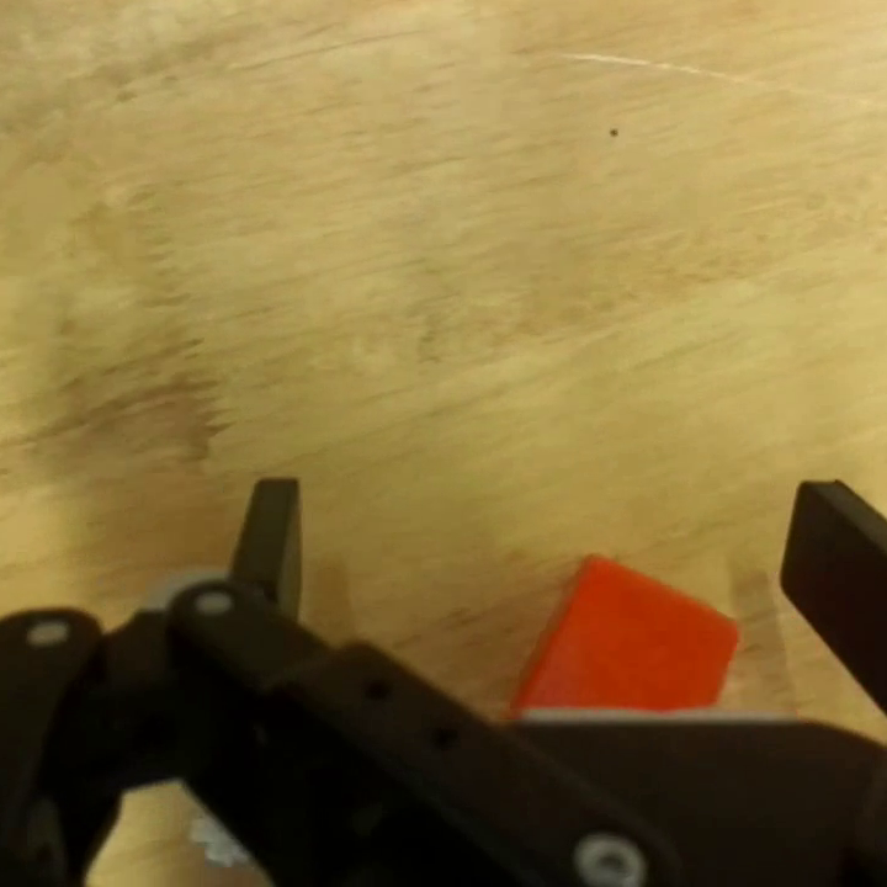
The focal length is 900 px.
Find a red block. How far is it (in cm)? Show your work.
Pixel: (636, 648)
Edges: (547, 631), (713, 702)
Apparent span = sqrt((713 - 547)**2 + (702 - 631)**2) = 181 px
Real span ~ 3.5 cm
Depth = focal length * real span / apparent span = 900 * 3.5 / 181 = 17.4 cm
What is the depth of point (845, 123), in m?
0.20
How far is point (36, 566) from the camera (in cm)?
19.3
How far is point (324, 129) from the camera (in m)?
0.19
